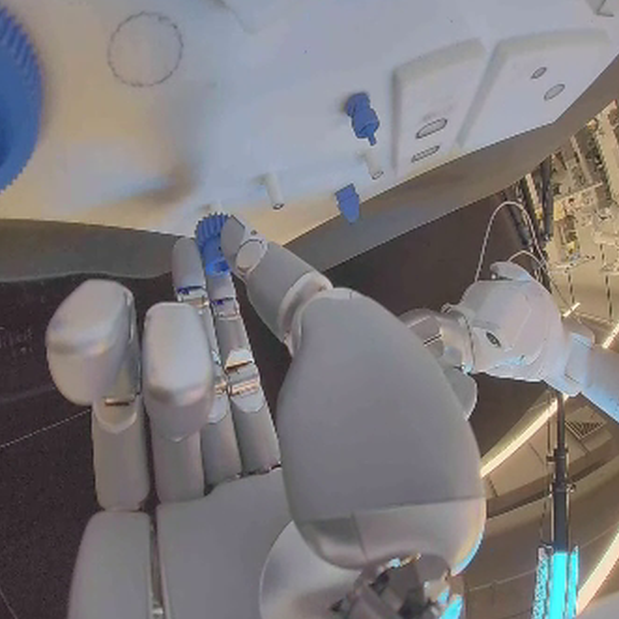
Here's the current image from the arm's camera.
I'm trying to figure out if the spot at pixel (414,158) or the spot at pixel (148,94) is closer to the camera. Which? The spot at pixel (148,94)
What distance separates the spot at pixel (318,212) from the camera? No need to be exact. Around 26 cm
Pick the nearer of the spot at pixel (167,118) and the spot at pixel (356,105). The spot at pixel (167,118)
Depth reading at the spot at pixel (163,236)? No need to be exact. Around 16 cm
Give the depth of the spot at pixel (240,133) relative to the camera. No need to be exact. Around 11 cm
Compute the norm of the vector from the spot at pixel (148,94) to the spot at pixel (240,133). No need to be exact. Around 5 cm
how far between the spot at pixel (356,105) and the spot at pixel (163,236)
No need to be exact. Around 15 cm
